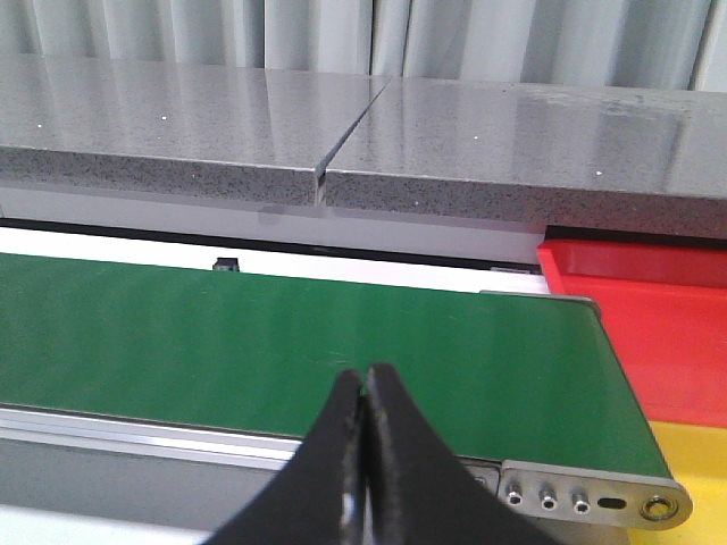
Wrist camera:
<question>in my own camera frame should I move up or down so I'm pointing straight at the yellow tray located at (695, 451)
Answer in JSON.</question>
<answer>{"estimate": "down"}</answer>
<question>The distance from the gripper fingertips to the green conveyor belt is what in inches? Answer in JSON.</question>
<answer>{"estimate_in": 8.0}</answer>
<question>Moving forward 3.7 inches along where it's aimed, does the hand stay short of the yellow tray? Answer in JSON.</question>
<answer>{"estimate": true}</answer>
